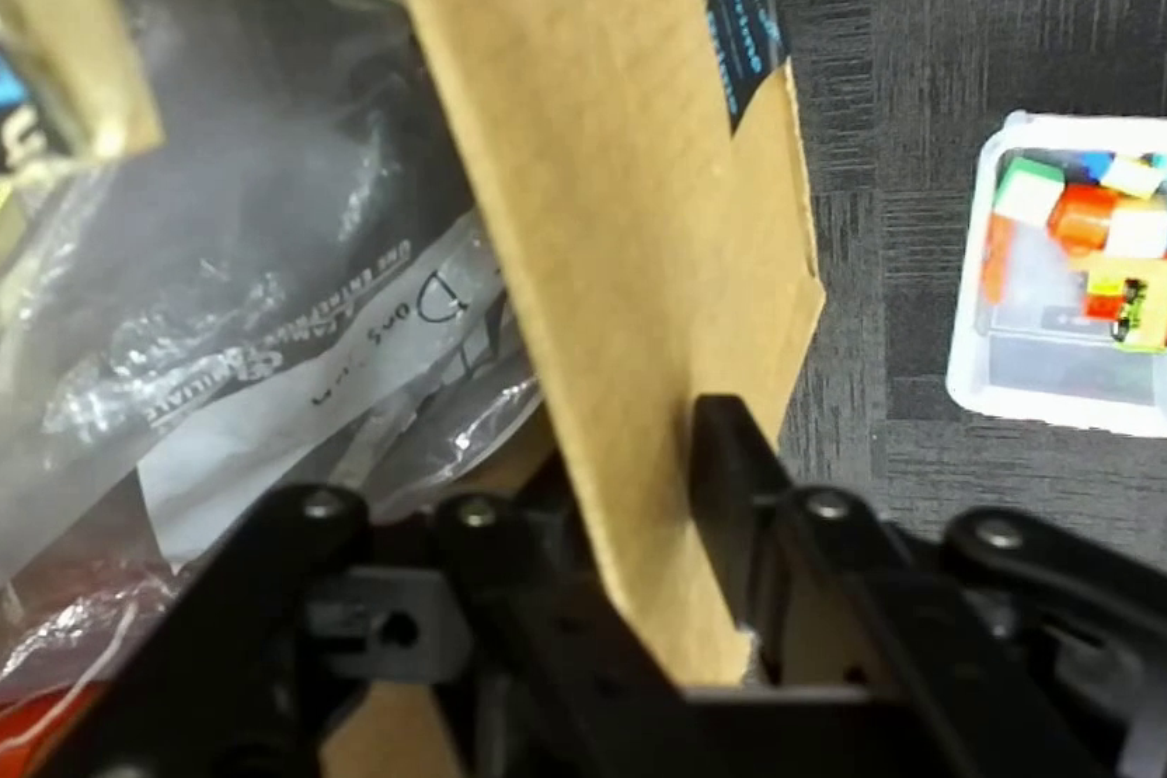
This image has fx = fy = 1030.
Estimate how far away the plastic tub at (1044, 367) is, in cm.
113.1
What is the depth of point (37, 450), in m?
0.21
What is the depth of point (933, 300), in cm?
130.3
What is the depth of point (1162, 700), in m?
0.10
